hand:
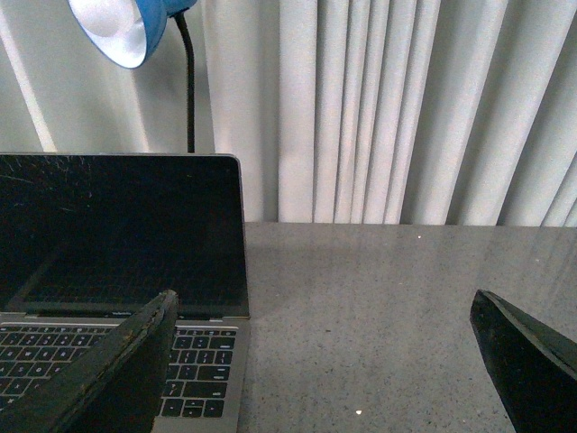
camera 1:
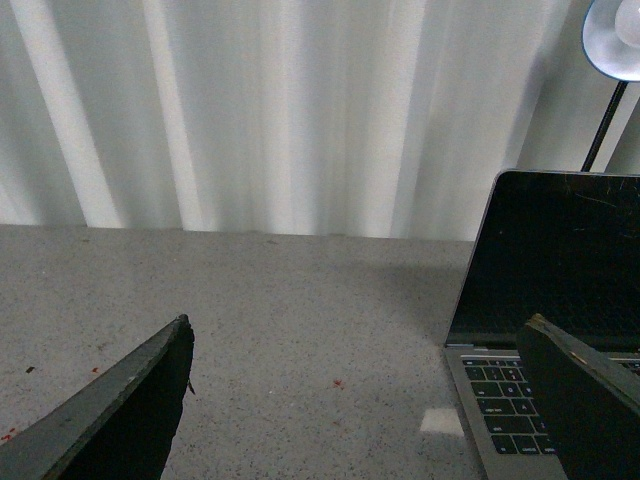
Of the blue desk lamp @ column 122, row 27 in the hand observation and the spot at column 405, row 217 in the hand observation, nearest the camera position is the blue desk lamp @ column 122, row 27 in the hand observation.
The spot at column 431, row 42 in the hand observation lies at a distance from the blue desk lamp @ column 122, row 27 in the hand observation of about 0.376m.
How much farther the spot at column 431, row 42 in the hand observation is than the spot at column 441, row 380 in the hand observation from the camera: 0.106m.
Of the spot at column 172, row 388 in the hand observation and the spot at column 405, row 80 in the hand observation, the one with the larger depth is the spot at column 405, row 80 in the hand observation.
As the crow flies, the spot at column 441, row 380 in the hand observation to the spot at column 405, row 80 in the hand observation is 0.383m.
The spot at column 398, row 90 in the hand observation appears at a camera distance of 0.499m.
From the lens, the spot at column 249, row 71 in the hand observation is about 0.504m away.
